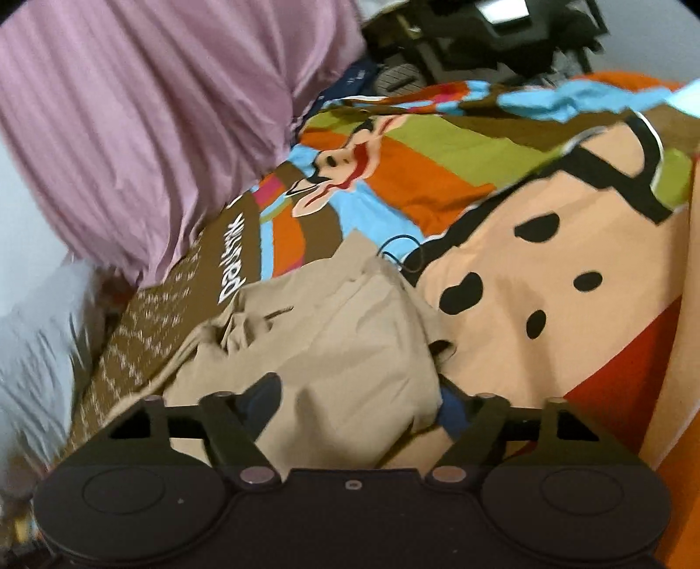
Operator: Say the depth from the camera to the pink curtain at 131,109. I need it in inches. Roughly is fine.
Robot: Roughly 32 inches from the viewpoint.
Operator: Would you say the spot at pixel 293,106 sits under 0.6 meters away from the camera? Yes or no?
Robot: No.
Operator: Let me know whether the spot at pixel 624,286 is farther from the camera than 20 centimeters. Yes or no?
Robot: No.
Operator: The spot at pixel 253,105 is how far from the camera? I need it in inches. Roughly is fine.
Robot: Roughly 43 inches.
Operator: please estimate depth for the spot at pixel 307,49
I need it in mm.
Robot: Close to 1063 millimeters.
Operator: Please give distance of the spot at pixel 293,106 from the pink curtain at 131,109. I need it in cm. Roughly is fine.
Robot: Approximately 65 centimeters.
